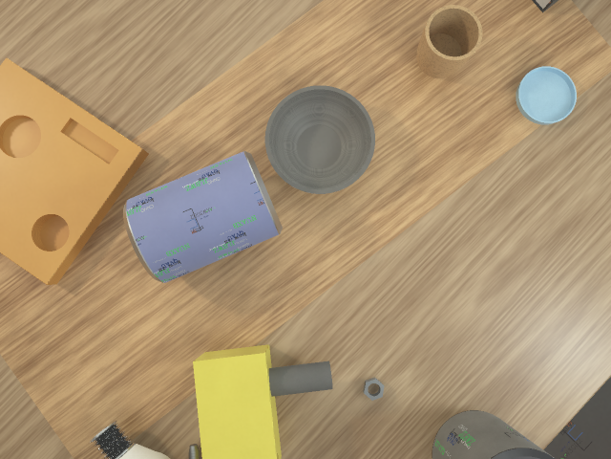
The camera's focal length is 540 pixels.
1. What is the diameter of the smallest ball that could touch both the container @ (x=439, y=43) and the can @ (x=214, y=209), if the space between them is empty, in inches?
7
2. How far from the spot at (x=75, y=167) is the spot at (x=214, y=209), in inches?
6
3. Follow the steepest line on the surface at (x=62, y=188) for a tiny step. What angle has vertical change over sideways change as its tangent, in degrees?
0
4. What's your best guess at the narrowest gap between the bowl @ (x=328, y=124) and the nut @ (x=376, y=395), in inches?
6
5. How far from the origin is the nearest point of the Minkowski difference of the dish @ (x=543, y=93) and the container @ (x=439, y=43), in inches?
2
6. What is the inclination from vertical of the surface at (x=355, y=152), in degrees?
50
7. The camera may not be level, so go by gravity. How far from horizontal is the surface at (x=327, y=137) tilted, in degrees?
0
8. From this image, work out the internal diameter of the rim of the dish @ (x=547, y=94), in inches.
2
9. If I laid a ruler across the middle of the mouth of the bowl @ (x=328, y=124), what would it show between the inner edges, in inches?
3
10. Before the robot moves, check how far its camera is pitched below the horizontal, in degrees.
85
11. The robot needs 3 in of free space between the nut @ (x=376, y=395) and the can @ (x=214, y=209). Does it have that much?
yes
